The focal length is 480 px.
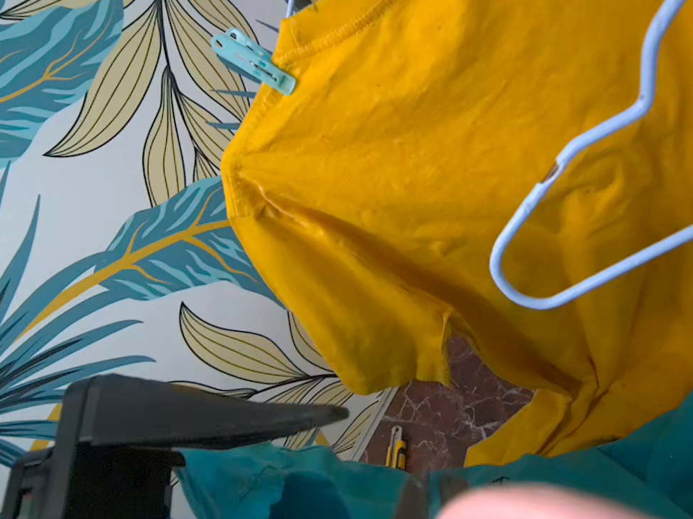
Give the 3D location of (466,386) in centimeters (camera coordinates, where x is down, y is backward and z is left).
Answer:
(17.2, -68.9, -17.9)

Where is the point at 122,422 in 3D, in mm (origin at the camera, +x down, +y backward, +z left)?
(48, -171, 69)

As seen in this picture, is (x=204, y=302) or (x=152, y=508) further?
(x=204, y=302)

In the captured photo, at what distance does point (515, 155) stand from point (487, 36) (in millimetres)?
84

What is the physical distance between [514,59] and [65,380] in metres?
0.657

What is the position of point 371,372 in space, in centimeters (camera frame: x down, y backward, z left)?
(9.8, -46.0, -2.7)

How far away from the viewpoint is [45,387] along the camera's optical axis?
679 mm

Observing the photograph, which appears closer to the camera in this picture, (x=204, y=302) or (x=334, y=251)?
(x=334, y=251)

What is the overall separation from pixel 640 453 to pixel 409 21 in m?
0.406

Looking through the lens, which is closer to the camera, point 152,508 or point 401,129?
point 152,508

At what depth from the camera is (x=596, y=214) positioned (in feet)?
1.180

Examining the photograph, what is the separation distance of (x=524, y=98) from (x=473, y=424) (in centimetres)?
45.9

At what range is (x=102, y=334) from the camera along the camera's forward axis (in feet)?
2.291

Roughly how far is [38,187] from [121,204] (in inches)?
3.41

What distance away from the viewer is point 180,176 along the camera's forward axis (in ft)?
2.361

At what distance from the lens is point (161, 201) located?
0.711 m

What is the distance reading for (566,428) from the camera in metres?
0.519

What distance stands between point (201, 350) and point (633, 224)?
1.997 feet

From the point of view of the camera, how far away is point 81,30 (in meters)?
0.653

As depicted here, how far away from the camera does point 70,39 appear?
2.132 ft

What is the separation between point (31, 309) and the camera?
663 mm

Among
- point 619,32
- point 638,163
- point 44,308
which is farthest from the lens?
point 44,308

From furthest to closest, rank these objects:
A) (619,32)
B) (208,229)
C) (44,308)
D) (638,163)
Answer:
(208,229) > (44,308) > (638,163) > (619,32)
